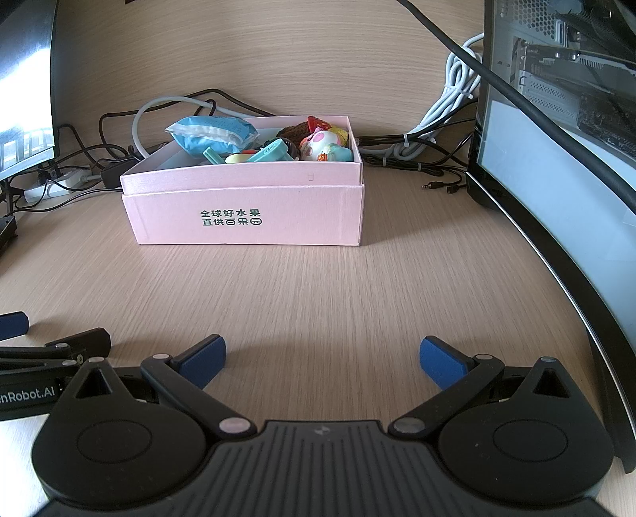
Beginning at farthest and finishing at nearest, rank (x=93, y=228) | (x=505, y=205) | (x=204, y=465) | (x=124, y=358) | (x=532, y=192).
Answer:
(x=93, y=228) → (x=505, y=205) → (x=532, y=192) → (x=124, y=358) → (x=204, y=465)

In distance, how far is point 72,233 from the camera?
0.279 meters

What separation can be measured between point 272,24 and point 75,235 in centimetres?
35.3

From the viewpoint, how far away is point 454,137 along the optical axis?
337mm

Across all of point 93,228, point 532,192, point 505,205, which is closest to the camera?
point 532,192

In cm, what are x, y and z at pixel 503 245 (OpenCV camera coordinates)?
(18.1, -2.3, 23.2)

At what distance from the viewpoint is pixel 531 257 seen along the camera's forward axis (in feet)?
0.718

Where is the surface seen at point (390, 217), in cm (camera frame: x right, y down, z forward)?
(7.8, -4.9, 26.6)

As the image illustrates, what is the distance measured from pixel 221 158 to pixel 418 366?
0.220 meters

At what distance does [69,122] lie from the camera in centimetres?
35.9

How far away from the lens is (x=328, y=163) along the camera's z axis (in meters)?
0.184

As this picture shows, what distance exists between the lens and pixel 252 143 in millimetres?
260

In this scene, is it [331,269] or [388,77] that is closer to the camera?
[331,269]

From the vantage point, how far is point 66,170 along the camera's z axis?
402 mm

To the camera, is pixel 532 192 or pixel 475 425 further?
pixel 532 192

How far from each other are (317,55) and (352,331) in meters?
0.337

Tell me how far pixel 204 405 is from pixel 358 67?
393 mm

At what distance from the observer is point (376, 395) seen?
0.138 meters

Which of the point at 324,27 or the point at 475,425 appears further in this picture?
the point at 324,27

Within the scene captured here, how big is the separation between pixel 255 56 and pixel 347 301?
33.4cm

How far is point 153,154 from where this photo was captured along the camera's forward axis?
0.233m

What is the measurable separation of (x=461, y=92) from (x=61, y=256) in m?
0.503

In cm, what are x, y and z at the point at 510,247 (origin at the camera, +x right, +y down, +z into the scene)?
(18.9, -2.2, 23.1)
